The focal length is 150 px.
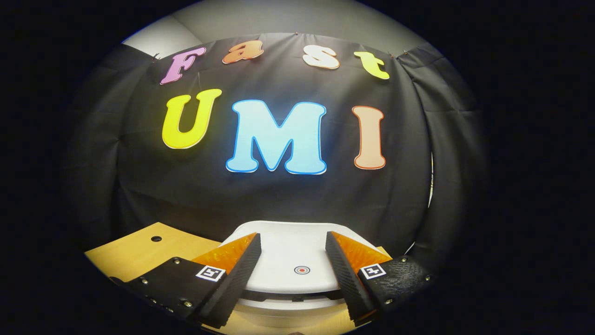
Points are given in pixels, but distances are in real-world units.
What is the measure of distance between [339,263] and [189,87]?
81.6 centimetres

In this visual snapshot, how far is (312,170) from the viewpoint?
1.655 ft

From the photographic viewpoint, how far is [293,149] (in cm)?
49.4

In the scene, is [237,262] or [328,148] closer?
[237,262]

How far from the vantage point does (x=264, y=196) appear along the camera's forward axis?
500 millimetres

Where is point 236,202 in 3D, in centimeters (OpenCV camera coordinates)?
(-21.0, 13.1, 49.5)

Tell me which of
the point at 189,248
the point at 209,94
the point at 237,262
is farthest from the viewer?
the point at 209,94

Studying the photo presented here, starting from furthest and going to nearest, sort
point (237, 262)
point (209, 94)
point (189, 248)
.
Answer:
point (209, 94) > point (189, 248) > point (237, 262)

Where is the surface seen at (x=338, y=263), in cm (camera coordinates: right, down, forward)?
(3.6, 8.6, 9.4)

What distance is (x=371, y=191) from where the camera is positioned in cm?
53.9

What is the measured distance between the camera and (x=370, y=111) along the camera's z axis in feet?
1.723

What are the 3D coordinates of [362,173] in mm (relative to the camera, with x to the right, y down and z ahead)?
(265, 14, 533)

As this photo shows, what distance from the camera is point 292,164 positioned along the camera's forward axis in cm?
49.6

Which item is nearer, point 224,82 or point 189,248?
point 189,248

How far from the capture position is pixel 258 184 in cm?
49.6

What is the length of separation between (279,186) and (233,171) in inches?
6.70

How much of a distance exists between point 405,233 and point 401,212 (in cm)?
16.1

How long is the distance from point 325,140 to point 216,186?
438 millimetres

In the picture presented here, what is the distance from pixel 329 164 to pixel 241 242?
17.44 inches

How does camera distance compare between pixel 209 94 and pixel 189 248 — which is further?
pixel 209 94

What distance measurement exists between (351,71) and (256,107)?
494 millimetres

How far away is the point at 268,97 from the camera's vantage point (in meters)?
0.491

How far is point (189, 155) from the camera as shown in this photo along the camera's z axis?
0.468m
